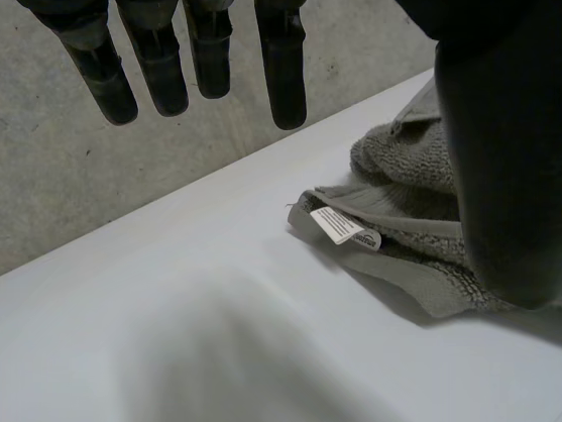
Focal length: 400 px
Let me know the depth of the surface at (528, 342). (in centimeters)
22.3
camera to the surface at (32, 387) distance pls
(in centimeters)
30.0
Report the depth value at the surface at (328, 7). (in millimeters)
666
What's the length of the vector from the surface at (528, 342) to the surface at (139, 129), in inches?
20.3
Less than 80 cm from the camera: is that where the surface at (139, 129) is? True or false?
True.
